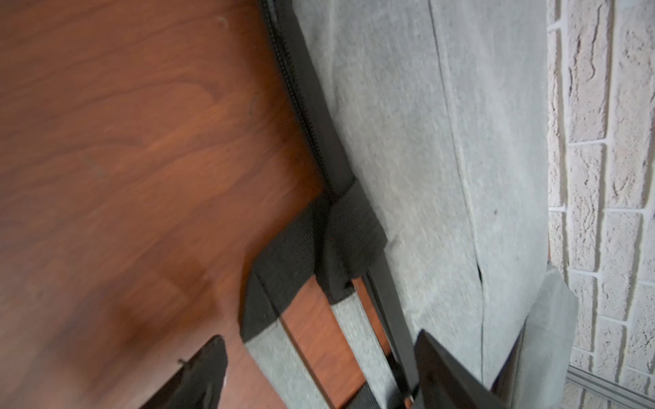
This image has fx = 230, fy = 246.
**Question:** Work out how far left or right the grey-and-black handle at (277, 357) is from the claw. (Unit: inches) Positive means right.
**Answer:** -1.0

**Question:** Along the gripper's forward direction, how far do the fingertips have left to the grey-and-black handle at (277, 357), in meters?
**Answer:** 0.016

